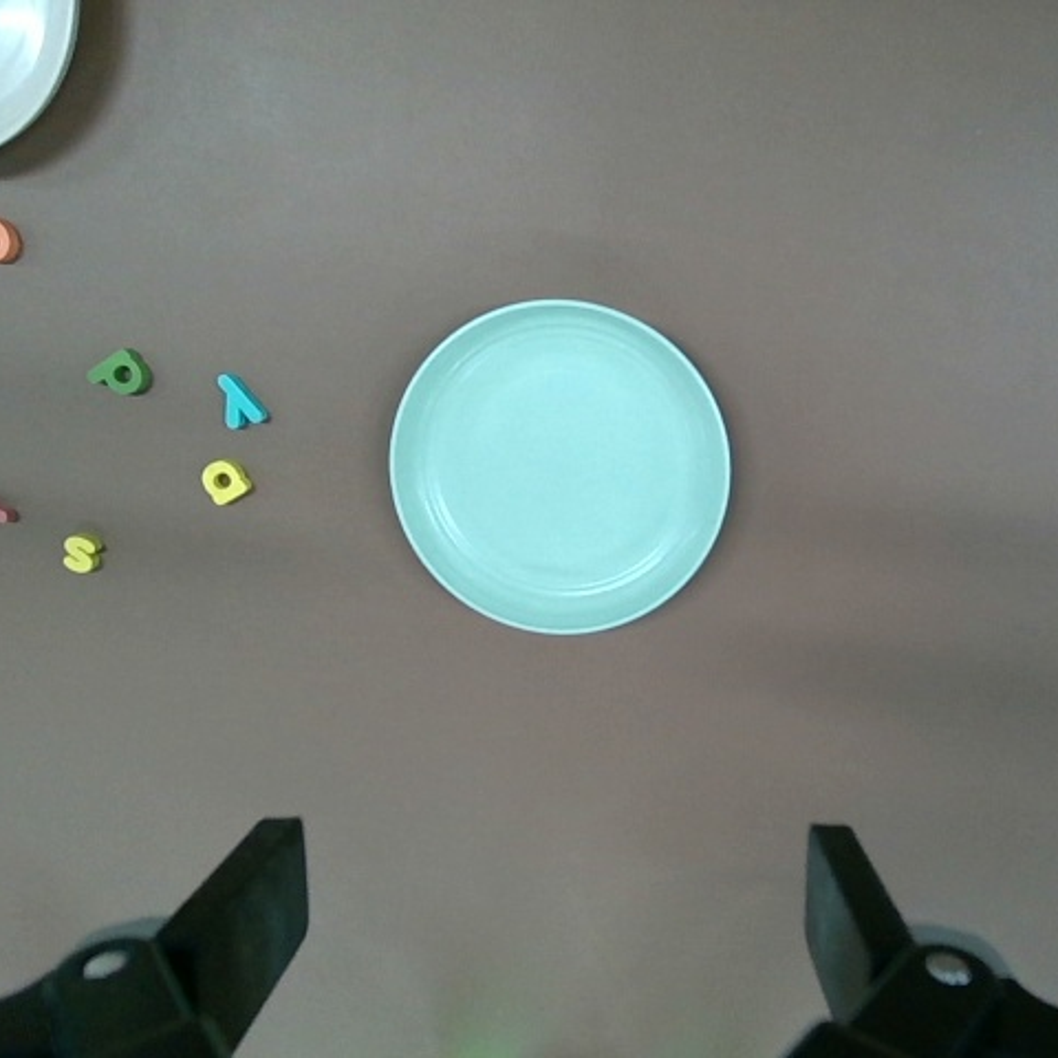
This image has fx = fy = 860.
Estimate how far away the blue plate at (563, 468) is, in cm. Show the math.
Physical size ~ 19.8 cm
Edges: (391, 467), (728, 467)
Size in pixels = 728 - 391 = 337 px
Distance from the camera = focal length * physical size / size in pixels = 860 * 19.8 / 337 = 50.5 cm
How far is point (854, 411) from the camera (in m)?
0.50
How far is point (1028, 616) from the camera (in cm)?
53.2
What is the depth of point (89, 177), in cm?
49.1
